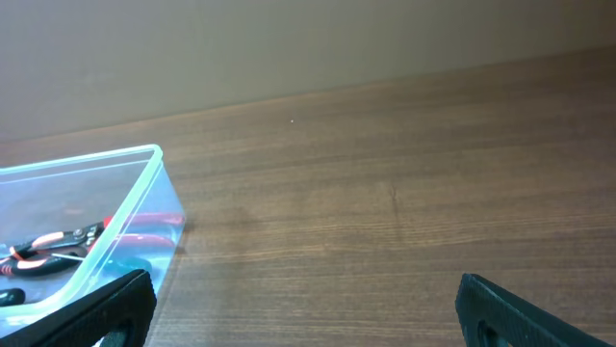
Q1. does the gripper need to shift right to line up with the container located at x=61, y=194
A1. no

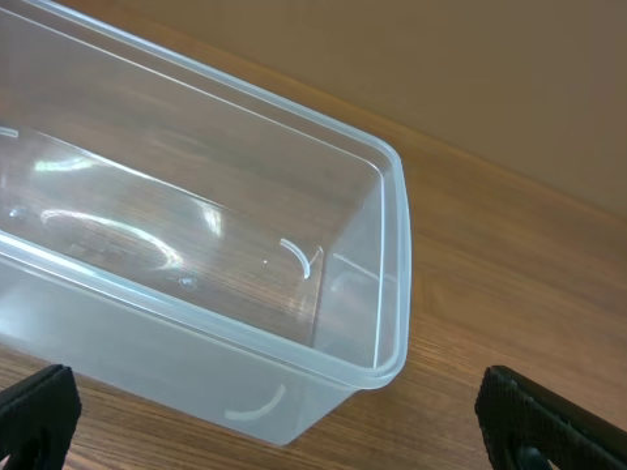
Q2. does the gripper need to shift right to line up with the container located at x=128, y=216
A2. no

